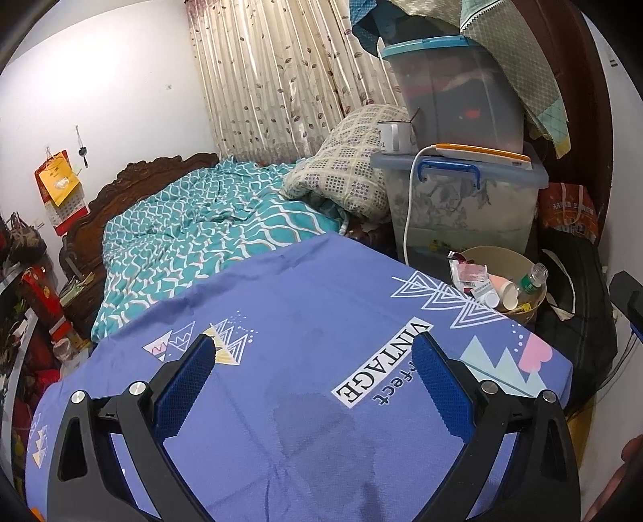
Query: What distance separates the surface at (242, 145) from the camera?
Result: Approx. 193.0 cm
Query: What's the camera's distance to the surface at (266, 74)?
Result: Approx. 130.6 cm
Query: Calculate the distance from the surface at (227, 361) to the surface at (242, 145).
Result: Approx. 207.1 cm
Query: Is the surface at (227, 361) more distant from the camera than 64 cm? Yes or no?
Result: No
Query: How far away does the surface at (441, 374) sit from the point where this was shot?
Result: Approx. 8.1 cm
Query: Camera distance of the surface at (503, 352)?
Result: Approx. 24.3 cm
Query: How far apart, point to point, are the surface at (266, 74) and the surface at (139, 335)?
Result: Approx. 173.9 cm
